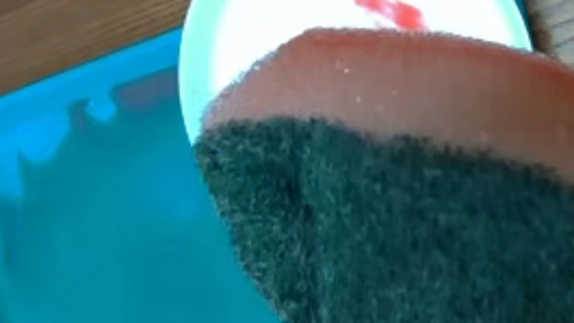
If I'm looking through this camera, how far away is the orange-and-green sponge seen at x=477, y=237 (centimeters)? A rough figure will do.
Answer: 6 centimeters
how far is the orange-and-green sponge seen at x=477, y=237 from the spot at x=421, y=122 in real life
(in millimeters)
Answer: 12 millimeters
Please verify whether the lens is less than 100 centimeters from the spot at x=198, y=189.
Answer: yes
